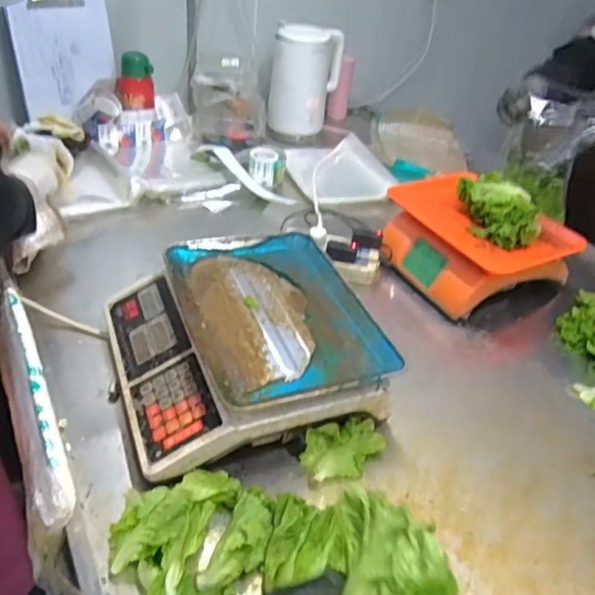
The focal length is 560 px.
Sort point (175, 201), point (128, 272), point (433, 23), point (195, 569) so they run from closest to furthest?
1. point (195, 569)
2. point (128, 272)
3. point (175, 201)
4. point (433, 23)

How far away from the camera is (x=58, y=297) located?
2.861ft

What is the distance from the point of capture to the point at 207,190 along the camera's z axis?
1.18 m

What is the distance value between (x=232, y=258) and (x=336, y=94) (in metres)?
0.86

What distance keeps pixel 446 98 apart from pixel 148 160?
2.982 feet

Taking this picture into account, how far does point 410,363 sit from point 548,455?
22.3 cm

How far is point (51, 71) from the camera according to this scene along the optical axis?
1178mm

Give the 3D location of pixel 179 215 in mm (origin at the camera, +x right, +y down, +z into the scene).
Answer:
(-235, -163, 1115)

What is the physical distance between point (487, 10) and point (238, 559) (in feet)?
4.94

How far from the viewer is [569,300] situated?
1.03 meters

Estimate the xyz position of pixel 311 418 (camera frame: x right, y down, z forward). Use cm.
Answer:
(1.6, 14.2, 65.3)

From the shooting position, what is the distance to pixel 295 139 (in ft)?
4.69

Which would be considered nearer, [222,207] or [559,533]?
[559,533]

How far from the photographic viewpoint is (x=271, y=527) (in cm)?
58.5

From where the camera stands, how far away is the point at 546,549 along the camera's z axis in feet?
2.06

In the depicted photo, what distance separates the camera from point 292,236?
878mm

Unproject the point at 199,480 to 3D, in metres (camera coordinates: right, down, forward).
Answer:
(-0.108, 0.203, 0.619)

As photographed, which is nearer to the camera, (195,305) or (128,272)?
(195,305)

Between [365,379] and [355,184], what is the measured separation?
0.79 meters

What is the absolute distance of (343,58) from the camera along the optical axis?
143.3 cm

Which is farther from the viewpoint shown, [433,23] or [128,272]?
[433,23]

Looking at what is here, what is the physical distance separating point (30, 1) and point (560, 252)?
1091 millimetres

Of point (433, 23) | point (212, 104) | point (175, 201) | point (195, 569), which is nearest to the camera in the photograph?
point (195, 569)
